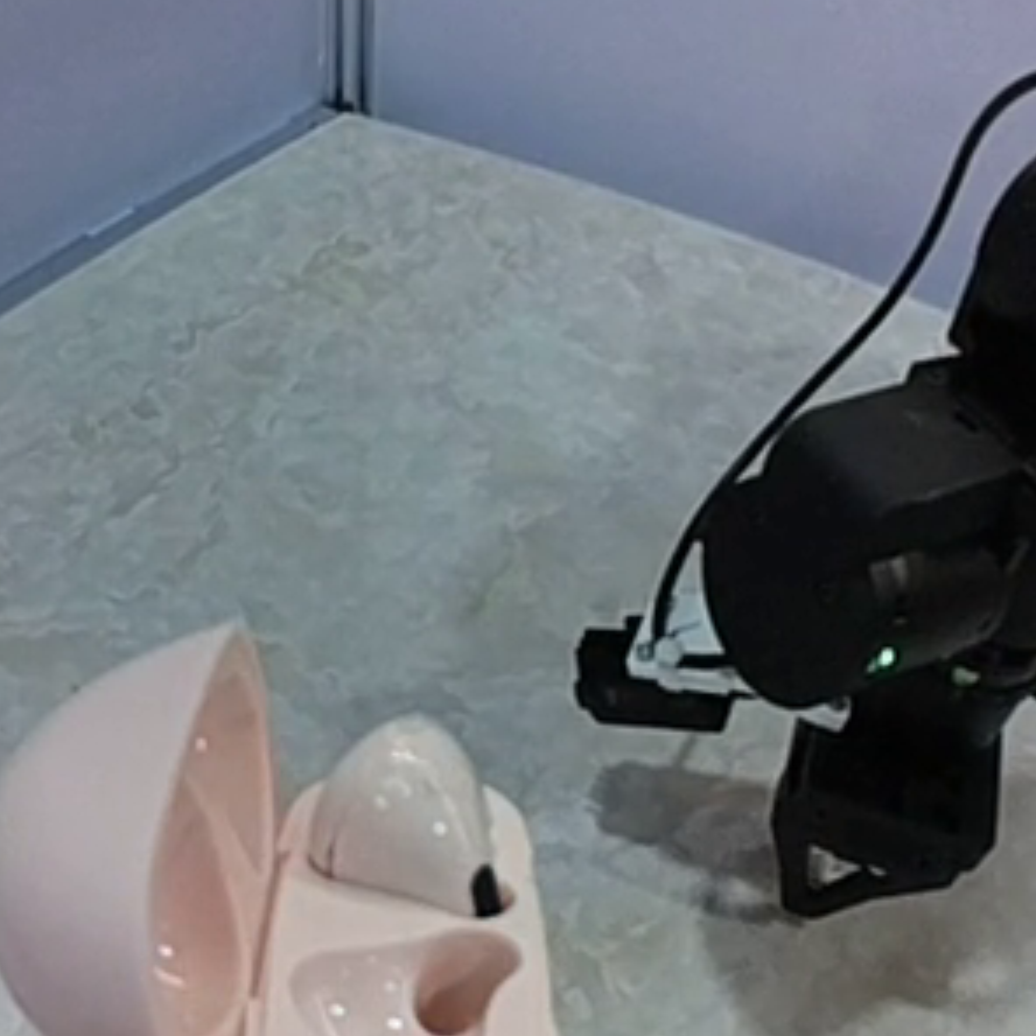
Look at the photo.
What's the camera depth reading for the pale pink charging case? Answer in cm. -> Approximately 6.8 centimetres
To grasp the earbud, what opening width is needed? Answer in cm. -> Approximately 1.3 centimetres
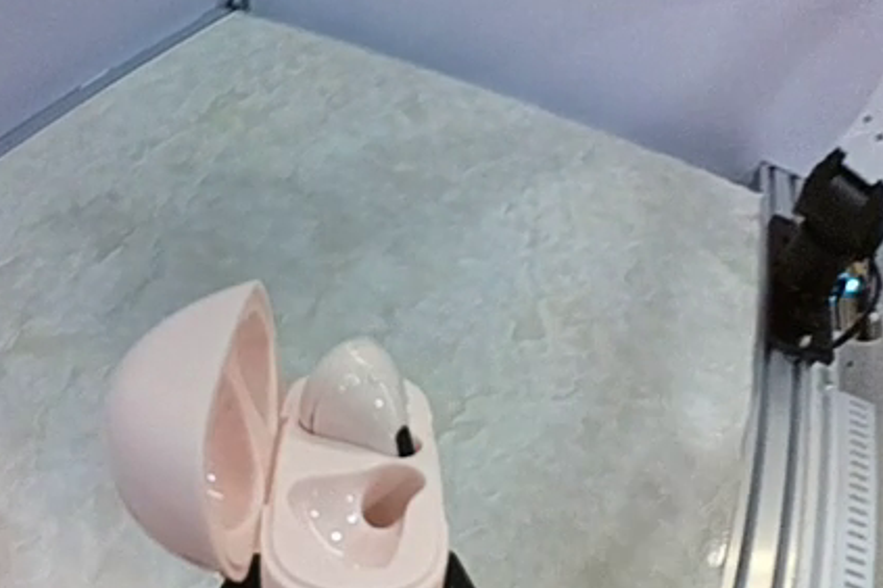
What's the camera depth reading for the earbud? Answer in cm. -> Approximately 8.7 centimetres
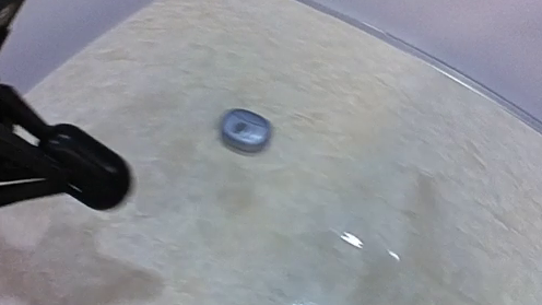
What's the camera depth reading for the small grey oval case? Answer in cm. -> Approximately 42.0 centimetres
